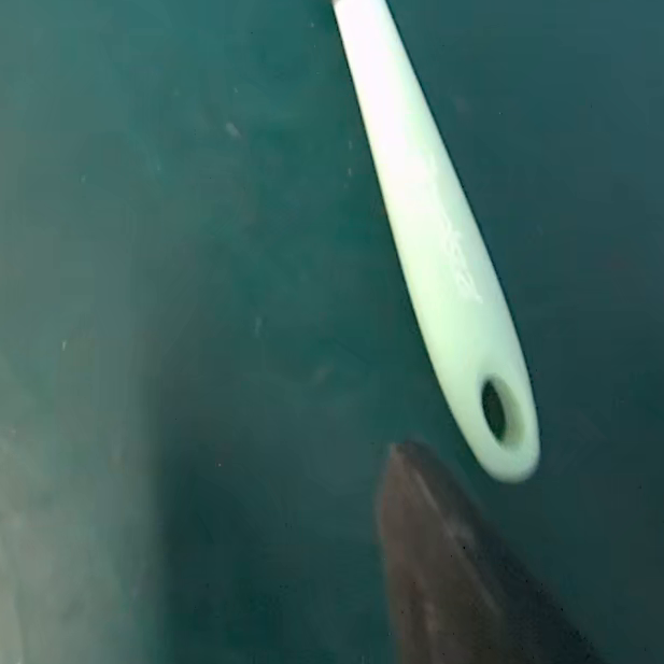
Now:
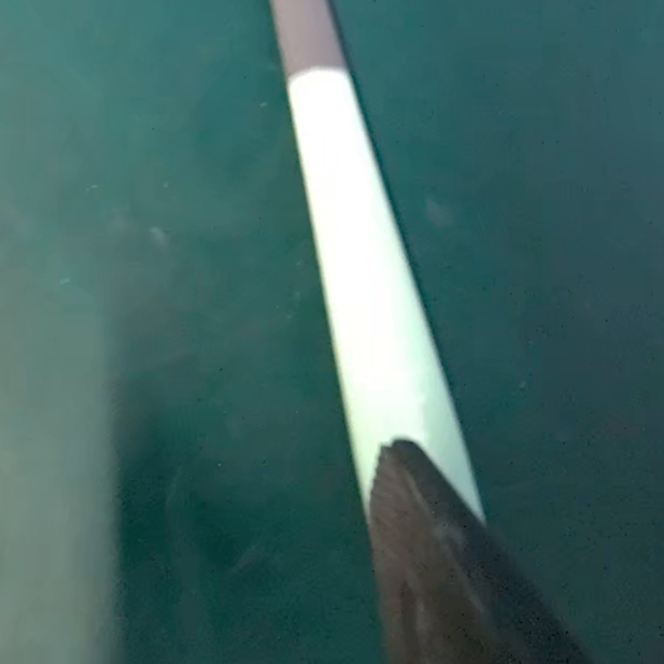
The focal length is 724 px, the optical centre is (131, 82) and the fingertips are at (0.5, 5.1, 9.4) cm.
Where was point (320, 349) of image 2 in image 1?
[372, 209]
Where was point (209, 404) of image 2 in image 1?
[281, 261]
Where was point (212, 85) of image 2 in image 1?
[266, 12]
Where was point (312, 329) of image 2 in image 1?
[364, 196]
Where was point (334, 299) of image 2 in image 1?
[382, 167]
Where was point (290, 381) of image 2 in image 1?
[345, 240]
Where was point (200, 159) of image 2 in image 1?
[262, 68]
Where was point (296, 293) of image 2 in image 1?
[348, 169]
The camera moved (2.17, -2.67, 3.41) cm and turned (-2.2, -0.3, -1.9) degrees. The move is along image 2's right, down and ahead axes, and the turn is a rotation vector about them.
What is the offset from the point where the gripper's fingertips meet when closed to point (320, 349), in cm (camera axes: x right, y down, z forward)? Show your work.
In image 1: (372, 209)
Lens distortion: small
With the camera's turn undone = (372, 209) rotated by (2.2, 0.3, 1.9) degrees = (371, 189)
Shift in y = 189 − 349 = -160 px
Pixels from centre = 189 − 82 = 107 px
Depth = (focal length × move down − pixels from centre × move ahead) ÷ shift = (724 × (-2.67) − 107 × 3.41) ÷ (-160) = (-1933.08 − 364.87) ÷ (-160) = -2297.95 ÷ (-160) = 14.4 cm
Right of the camera ≈ 3.8 cm
Down from the camera ≈ 5.0 cm
Offset = (right, down, depth) − fingertips = (3.8, 5.0, 14.4) − (0.5, 5.1, 9.4) = (3.3, -0.1, 5.0) cm
Is that point where the fingertips would close? no
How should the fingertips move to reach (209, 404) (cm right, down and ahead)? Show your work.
In image 1: (281, 261)
Lens distortion: small
With the camera's turn undone = (281, 261) rotated by (2.2, 0.3, 1.9) degrees = (278, 237)
Shift in y = 237 − 404 = -167 px
Pixels from centre = 237 − 82 = 155 px
Depth = (focal length × move down − pixels from centre × move ahead) ÷ shift = (724 × (-2.67) − 155 × 3.41) ÷ (-167) = (-1933.08 − 528.55) ÷ (-167) = -2461.63 ÷ (-167) = 14.7 cm
Right of the camera ≈ 1.6 cm
Down from the camera ≈ 6.1 cm
Offset = (right, down, depth) − fingertips = (1.6, 6.1, 14.7) − (0.5, 5.1, 9.4) = (1.1, 1.0, 5.3) cm
Is that point where the fingertips would close? no
